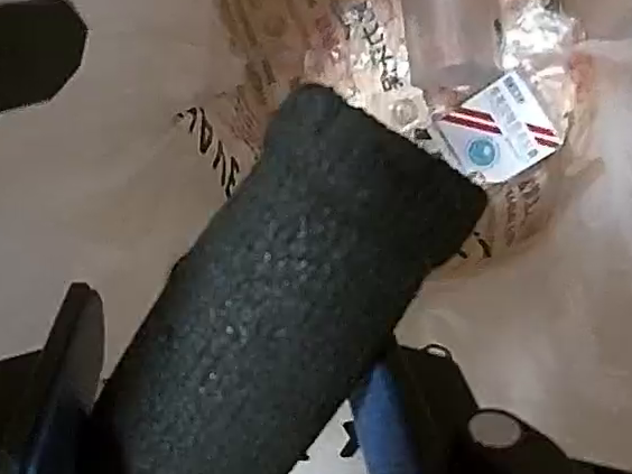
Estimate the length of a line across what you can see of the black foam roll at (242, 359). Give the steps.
True span ≈ 2.9 cm
Endpoints: (155, 301), (330, 417)
Span in the image = √((330 - 155)² + (417 - 301)²) = 210 px
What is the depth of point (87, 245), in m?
0.242
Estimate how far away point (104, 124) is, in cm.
26.6
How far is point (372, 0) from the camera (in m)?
0.365
